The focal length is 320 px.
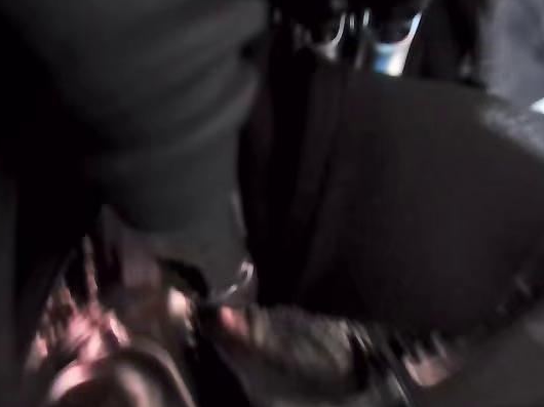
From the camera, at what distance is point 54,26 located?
0.211ft

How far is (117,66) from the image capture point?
2.86 inches

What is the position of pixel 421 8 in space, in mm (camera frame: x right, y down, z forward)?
(42, -56, 93)

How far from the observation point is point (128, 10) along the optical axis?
0.068 m

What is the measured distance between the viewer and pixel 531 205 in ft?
0.380

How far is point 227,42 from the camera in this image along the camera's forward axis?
84 millimetres

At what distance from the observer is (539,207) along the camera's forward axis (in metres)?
0.116

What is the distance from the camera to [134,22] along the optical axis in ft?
0.228

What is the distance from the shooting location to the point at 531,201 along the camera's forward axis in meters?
0.115

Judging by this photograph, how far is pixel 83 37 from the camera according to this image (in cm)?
6.7
